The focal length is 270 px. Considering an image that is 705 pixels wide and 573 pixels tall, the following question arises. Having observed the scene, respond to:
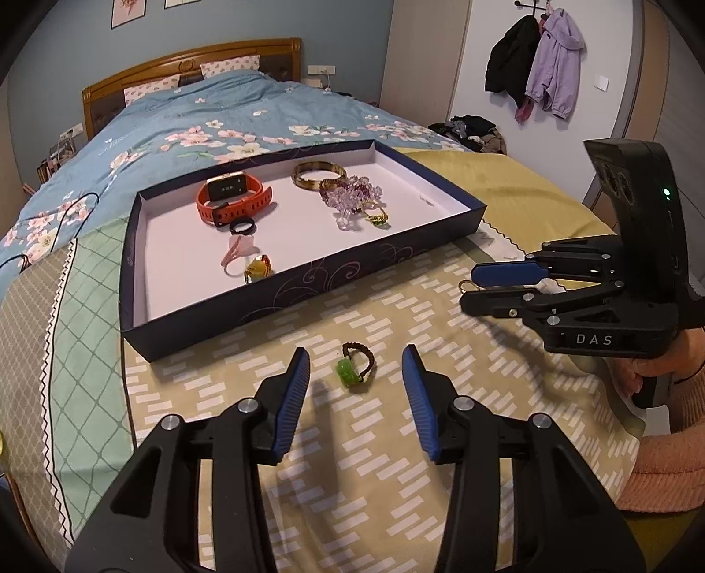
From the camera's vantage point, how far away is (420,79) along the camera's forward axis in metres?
1.76

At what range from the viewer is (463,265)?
215 millimetres

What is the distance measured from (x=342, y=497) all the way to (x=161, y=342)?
12.3 cm

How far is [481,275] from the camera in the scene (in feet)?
0.63

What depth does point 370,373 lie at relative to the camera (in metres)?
0.14

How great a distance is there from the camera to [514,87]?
3.422ft

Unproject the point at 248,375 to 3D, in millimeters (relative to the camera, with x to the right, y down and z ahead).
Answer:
(-57, 49, 132)

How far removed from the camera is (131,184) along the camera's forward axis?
0.36m

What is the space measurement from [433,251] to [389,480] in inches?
6.96

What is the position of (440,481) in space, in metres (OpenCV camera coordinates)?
(0.041, 0.096, 0.101)

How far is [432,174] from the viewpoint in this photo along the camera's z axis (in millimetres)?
275

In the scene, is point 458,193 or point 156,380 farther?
point 458,193

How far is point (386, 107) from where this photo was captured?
2.25 m

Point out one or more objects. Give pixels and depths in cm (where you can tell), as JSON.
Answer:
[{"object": "patterned cloth", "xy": [379, 441], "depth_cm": 11.6}, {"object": "blue flowered quilt", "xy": [198, 119], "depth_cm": 69.6}, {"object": "dark blue tray", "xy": [309, 282], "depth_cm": 16.1}, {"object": "gold bangle", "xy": [320, 174]}, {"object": "green-stone ring", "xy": [355, 370]}, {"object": "orange watch", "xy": [234, 199]}]

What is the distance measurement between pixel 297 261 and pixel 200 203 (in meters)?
0.11

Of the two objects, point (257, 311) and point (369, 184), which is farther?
point (369, 184)

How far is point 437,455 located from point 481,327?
12.6 centimetres

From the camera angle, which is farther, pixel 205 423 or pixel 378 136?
pixel 378 136
